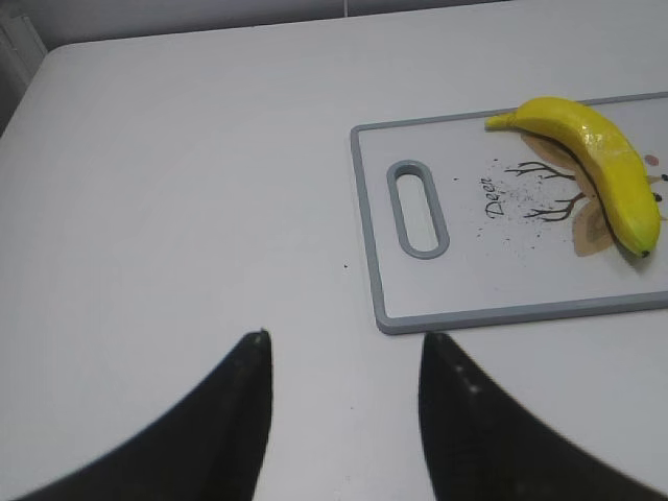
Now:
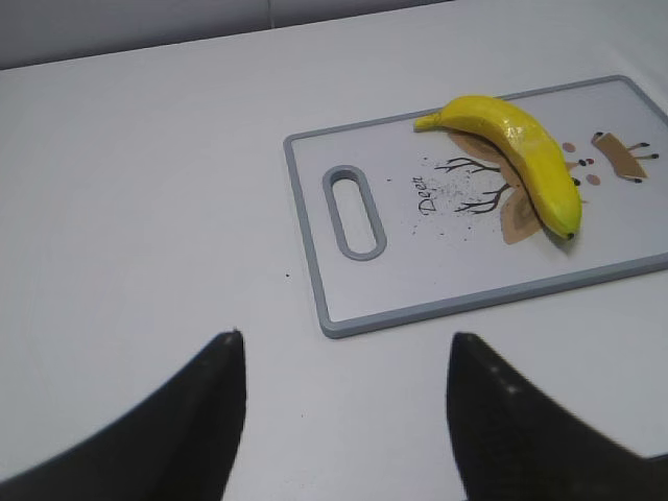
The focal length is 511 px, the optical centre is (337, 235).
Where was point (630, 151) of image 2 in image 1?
out of view
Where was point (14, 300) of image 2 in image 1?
[85, 265]
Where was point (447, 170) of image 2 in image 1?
[518, 174]
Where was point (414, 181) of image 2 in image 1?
[482, 182]
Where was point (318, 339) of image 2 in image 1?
[373, 335]
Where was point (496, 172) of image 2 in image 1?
[570, 180]
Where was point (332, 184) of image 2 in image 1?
[396, 178]
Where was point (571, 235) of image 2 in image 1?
[646, 253]
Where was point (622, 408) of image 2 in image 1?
out of view
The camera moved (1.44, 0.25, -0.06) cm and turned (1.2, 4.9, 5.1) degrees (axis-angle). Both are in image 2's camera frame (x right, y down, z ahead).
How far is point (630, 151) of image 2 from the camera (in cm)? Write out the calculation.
Match in image 1: out of view, so can't triangulate
Depth ≈ 46.7 cm
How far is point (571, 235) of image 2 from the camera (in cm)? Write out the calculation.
Match in image 1: (646, 253)
Lens distortion: small
With the camera's turn undone = (646, 253) rotated by (-1.2, -4.9, -5.1) degrees = (590, 238)
Parallax in x = 590 - 571 = 19 px
Pixels from centre = 590 - 337 = 253 px
Depth = (focal length × move right - pixels from centre × move ahead) / parallax = (511 × 1.44 - 253 × (-0.06)) / 19 = (735.84 - (-15.18)) / 19 = 751.02 / 19 = 39.5 cm
